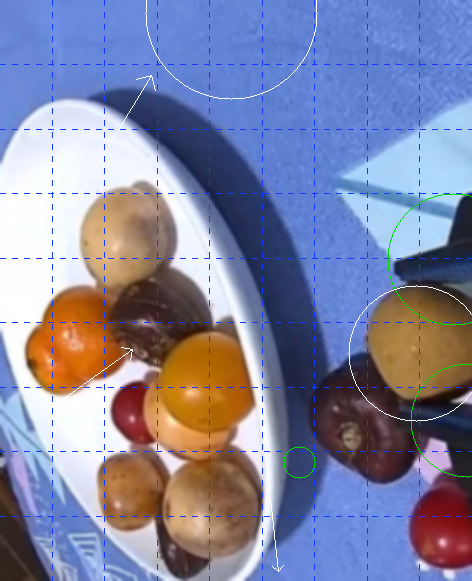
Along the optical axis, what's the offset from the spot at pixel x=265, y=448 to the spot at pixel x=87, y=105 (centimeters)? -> The gap is 3.2 cm.
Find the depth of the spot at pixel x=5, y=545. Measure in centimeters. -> I'd estimate 115.7 cm.
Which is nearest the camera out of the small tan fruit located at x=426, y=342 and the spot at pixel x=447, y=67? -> The small tan fruit located at x=426, y=342.
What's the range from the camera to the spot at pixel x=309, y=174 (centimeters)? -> I'd say 18.7 cm.
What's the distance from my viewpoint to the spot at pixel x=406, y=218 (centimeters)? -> Around 16.5 cm.
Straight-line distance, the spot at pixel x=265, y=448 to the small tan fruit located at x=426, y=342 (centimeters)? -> The distance is about 8.9 cm.
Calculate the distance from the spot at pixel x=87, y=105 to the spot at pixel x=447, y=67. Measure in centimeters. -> I'd say 13.9 cm.
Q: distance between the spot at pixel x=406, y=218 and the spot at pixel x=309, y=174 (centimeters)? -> About 4.0 cm, straight-line.
